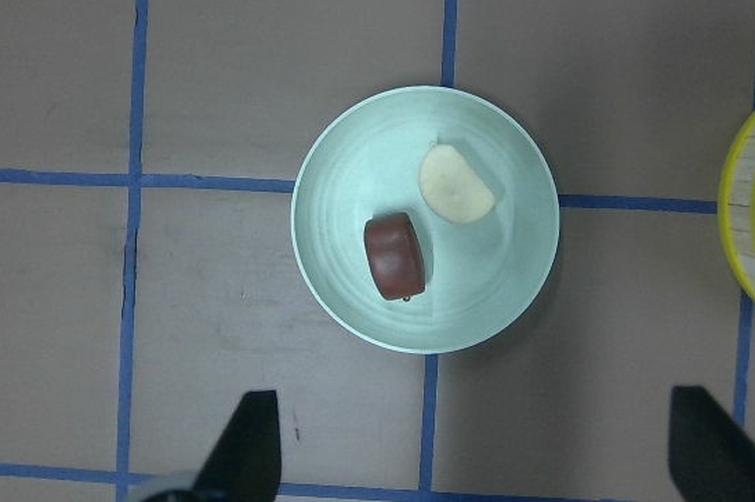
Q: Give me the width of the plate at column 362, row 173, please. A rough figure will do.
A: 20 centimetres.
